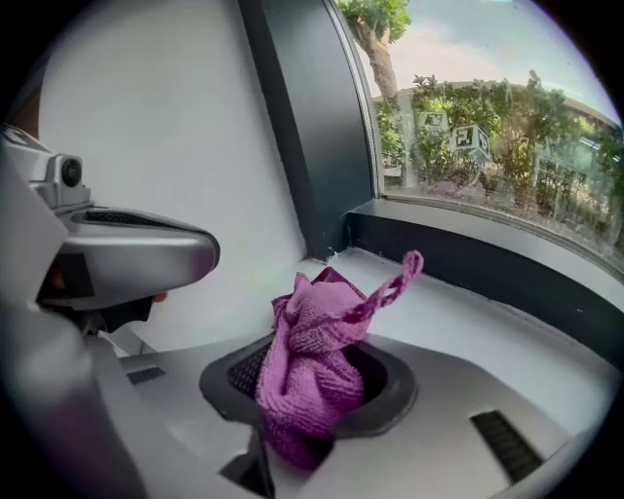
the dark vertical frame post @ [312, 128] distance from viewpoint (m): 0.12
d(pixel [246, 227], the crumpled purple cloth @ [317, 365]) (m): 0.15
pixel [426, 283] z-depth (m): 0.12
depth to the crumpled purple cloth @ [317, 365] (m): 0.06
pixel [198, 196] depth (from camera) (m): 0.11
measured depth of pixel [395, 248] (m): 0.15
